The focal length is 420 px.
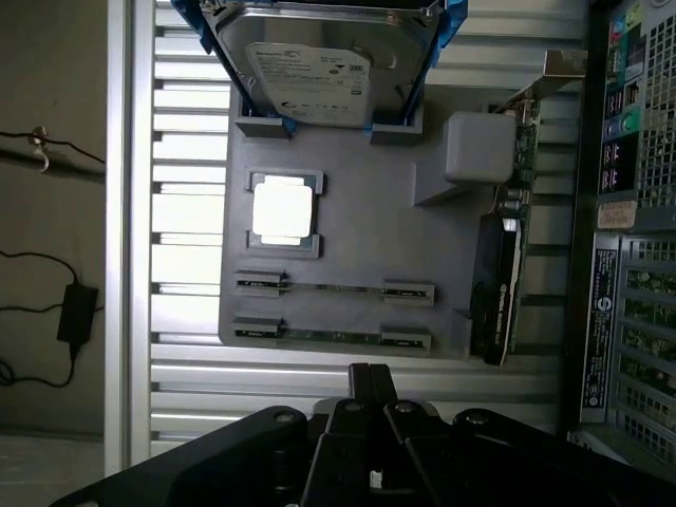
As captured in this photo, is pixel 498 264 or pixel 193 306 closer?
pixel 498 264

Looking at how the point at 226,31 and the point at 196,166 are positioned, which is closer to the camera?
the point at 226,31

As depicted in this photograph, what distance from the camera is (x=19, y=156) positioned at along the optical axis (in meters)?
0.466

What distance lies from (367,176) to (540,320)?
0.176 meters

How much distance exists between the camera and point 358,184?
313mm

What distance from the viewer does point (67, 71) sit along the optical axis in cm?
117.2

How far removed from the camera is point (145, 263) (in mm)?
328

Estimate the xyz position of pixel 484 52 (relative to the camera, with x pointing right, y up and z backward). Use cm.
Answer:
(11.3, 15.8, -31.6)

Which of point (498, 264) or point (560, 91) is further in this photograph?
point (560, 91)

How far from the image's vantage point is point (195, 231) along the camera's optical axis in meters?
0.326

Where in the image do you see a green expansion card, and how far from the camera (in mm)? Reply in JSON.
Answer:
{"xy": [502, 284], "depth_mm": 242}

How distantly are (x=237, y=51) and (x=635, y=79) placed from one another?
249 mm

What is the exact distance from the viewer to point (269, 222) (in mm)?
302

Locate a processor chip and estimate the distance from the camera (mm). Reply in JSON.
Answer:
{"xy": [283, 208], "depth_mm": 301}

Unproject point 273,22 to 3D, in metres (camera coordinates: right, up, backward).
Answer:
(-0.027, 0.099, -0.172)

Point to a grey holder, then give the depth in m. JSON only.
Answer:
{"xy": [349, 244], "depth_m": 0.315}

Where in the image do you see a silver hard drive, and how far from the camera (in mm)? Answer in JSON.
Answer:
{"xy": [317, 74], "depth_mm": 218}

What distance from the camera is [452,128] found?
0.177 meters

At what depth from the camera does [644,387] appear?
0.893 feet

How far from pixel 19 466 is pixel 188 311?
4.051 ft

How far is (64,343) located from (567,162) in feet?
4.443
